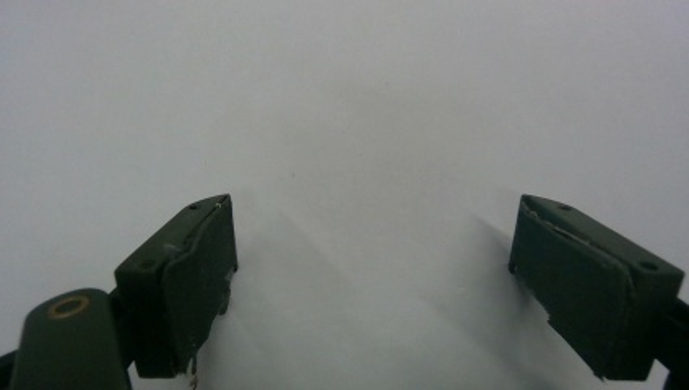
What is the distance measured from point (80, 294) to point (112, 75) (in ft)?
0.363

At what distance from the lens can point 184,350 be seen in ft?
0.215

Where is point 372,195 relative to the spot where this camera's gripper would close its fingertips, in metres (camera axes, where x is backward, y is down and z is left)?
(-0.002, -0.006, -0.001)

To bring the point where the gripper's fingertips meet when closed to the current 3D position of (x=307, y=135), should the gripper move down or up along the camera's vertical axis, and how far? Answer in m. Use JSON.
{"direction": "up", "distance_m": 0.027}

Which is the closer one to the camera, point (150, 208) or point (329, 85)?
point (150, 208)

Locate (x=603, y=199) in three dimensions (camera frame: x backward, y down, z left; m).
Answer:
(-0.114, 0.001, -0.084)

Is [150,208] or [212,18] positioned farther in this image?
[212,18]

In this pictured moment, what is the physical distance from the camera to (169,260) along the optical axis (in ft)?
0.205

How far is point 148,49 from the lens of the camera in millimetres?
146

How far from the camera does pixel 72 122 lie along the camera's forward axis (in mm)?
128

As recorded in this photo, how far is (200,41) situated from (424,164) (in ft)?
0.353

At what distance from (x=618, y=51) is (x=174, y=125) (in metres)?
0.181

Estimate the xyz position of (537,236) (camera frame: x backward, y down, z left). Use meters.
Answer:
(-0.076, 0.009, -0.042)

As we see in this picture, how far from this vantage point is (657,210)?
0.112m

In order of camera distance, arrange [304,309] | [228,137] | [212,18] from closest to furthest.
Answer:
[304,309], [228,137], [212,18]

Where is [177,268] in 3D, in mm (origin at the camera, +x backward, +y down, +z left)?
(-63, 13, 30)

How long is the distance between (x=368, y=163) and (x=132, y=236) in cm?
7.8

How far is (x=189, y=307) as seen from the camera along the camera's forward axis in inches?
2.65

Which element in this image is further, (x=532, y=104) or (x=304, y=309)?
(x=532, y=104)

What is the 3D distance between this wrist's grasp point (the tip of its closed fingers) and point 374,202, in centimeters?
0.4

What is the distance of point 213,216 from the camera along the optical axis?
0.078 m

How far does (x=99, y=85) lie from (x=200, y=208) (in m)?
0.095

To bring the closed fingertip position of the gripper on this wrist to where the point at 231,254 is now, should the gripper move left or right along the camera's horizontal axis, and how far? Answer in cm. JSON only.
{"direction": "left", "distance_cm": 3.9}

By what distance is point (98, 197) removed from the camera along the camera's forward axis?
114mm

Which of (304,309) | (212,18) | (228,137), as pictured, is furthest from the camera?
(212,18)

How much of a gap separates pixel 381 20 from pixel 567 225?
123 millimetres

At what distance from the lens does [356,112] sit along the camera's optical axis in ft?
0.426
